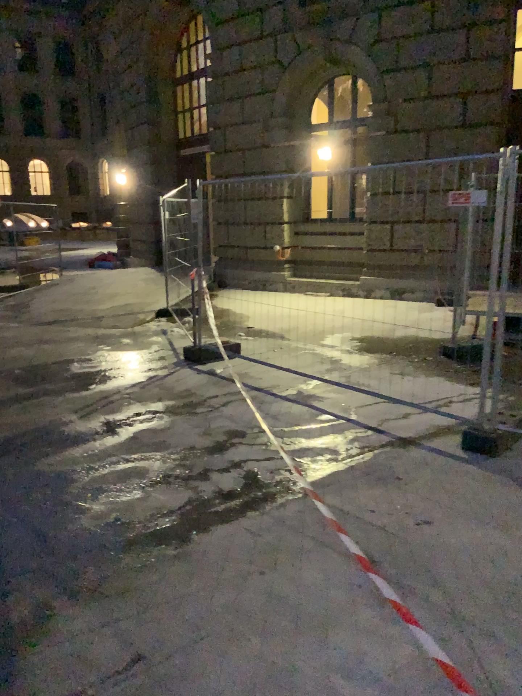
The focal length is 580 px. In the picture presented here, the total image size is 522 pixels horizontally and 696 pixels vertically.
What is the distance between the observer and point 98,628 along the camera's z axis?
2195 millimetres

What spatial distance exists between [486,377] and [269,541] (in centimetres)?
196

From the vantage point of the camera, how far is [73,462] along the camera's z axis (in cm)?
371

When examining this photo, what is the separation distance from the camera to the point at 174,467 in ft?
11.9

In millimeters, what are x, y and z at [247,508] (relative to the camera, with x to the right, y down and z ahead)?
(-68, 911, 3135)

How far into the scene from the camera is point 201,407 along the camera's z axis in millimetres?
4703

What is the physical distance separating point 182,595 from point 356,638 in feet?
2.37

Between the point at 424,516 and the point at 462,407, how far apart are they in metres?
1.36

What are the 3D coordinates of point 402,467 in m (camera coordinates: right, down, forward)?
(0.89, 0.80, 3.62)

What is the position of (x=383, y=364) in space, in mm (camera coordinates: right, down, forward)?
(1009, 196, 4727)

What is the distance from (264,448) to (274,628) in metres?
1.79

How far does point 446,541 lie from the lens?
9.14ft

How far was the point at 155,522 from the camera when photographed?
9.78 ft

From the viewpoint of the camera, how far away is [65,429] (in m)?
4.28

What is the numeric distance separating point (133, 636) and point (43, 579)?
1.90ft

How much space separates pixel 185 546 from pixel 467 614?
4.17 ft

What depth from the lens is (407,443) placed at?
3.98m

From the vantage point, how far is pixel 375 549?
2.72m
